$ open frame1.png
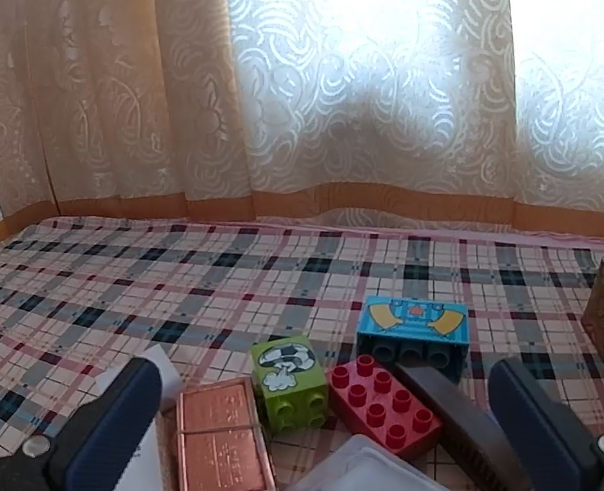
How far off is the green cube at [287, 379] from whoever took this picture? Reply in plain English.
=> The depth at the green cube at [287, 379] is 181 mm.
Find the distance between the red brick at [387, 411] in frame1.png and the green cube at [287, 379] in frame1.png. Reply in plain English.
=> The distance from the red brick at [387, 411] in frame1.png to the green cube at [287, 379] in frame1.png is 51 mm.
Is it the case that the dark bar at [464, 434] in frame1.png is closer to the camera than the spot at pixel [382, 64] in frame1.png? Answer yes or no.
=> yes
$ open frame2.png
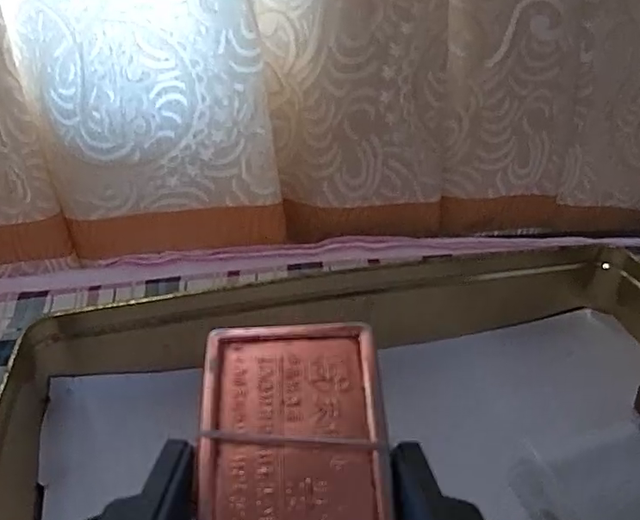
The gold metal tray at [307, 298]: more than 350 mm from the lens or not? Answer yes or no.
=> no
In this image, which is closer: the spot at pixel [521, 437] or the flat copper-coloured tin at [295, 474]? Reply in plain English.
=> Of the flat copper-coloured tin at [295, 474] and the spot at pixel [521, 437], the one nearer the lens is the flat copper-coloured tin at [295, 474].
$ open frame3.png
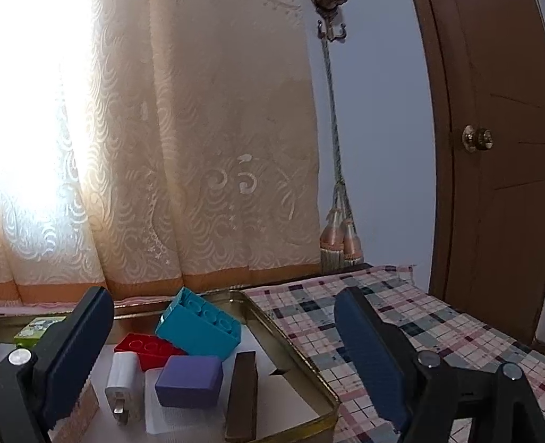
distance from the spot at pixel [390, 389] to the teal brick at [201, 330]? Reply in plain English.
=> The estimated distance from the teal brick at [201, 330] to the spot at pixel [390, 389] is 204 mm.
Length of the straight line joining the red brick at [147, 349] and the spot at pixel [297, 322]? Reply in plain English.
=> In the real scene, the red brick at [147, 349] and the spot at pixel [297, 322] are separated by 169 mm, point to point.
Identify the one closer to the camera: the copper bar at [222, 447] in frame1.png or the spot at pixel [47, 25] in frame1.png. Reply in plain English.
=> Out of the copper bar at [222, 447] in frame1.png and the spot at pixel [47, 25] in frame1.png, closest to the camera is the copper bar at [222, 447] in frame1.png.
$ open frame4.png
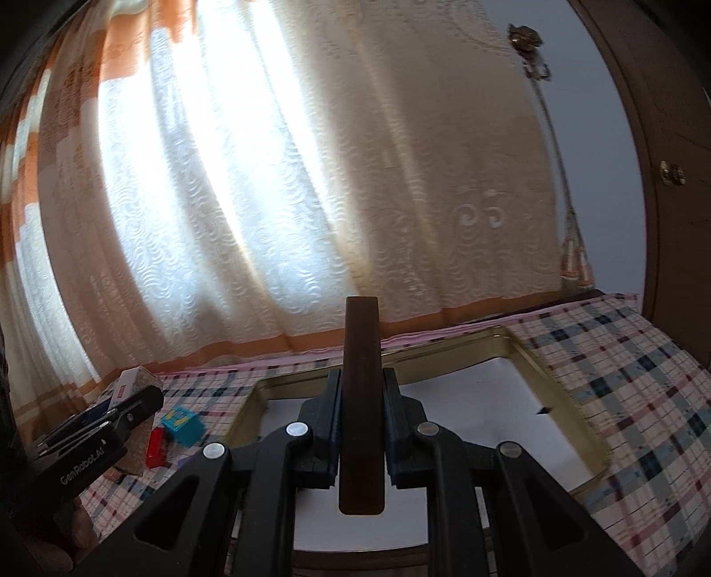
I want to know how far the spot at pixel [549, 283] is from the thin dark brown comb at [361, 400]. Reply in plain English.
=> The vector from the spot at pixel [549, 283] to the thin dark brown comb at [361, 400] has a length of 390 mm.
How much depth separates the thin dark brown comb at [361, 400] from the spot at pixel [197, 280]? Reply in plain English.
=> The depth of the spot at pixel [197, 280] exceeds that of the thin dark brown comb at [361, 400] by 340 mm.
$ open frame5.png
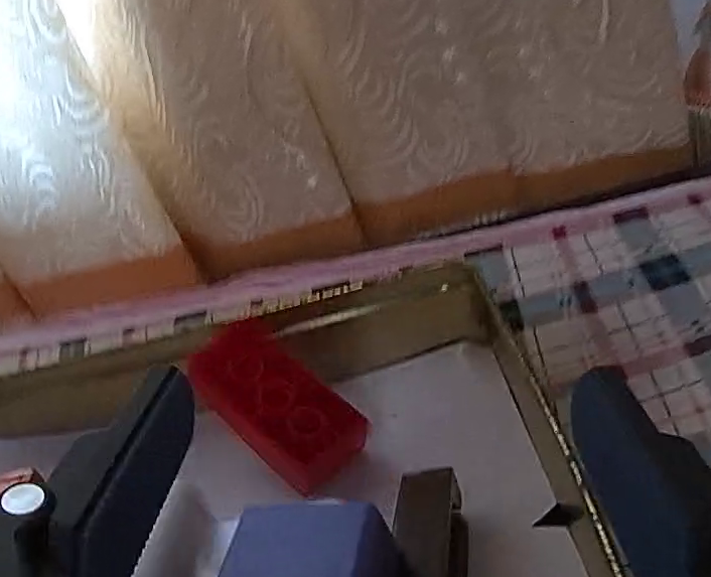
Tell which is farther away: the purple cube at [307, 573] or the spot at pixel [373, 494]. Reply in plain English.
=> Ranking the purple cube at [307, 573] and the spot at pixel [373, 494] by depth, the farther comes out as the spot at pixel [373, 494].
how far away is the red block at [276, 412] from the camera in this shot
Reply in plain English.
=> From where the picture was taken, the red block at [276, 412] is about 210 mm away.
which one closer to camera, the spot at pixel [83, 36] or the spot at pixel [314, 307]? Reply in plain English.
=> Measured from the camera, the closer of the spot at pixel [83, 36] and the spot at pixel [314, 307] is the spot at pixel [314, 307].
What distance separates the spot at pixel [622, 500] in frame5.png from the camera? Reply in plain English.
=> In camera coordinates, the spot at pixel [622, 500] in frame5.png has a depth of 84 mm.
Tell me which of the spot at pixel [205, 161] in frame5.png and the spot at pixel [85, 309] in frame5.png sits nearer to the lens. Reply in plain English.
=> Of the spot at pixel [85, 309] in frame5.png and the spot at pixel [205, 161] in frame5.png, the one nearer the lens is the spot at pixel [205, 161] in frame5.png.
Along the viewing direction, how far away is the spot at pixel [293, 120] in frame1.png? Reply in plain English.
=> The spot at pixel [293, 120] in frame1.png sits 368 mm from the camera.
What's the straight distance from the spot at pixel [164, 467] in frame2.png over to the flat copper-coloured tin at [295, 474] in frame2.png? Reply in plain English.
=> The distance from the spot at pixel [164, 467] in frame2.png to the flat copper-coloured tin at [295, 474] in frame2.png is 27 mm.
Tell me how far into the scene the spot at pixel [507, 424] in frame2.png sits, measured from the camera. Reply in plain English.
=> From where the picture was taken, the spot at pixel [507, 424] in frame2.png is about 196 mm away.
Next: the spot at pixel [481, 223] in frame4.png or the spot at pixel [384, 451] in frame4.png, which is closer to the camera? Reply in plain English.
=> Checking the spot at pixel [481, 223] in frame4.png against the spot at pixel [384, 451] in frame4.png, the one with less depth is the spot at pixel [384, 451] in frame4.png.
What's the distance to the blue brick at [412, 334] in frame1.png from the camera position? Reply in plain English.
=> From where the picture was taken, the blue brick at [412, 334] in frame1.png is about 205 mm away.
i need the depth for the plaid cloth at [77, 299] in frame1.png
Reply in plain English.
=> Looking through the camera, the plaid cloth at [77, 299] in frame1.png is about 309 mm away.
